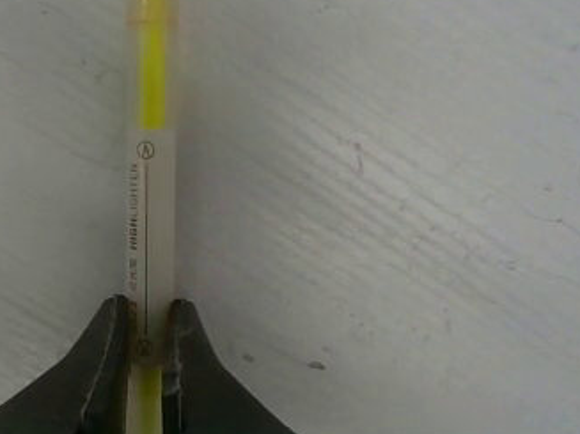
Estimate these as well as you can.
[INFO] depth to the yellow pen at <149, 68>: 0.139 m.
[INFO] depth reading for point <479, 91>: 0.150 m.
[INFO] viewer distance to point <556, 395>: 0.160 m.
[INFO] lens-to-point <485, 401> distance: 0.158 m.
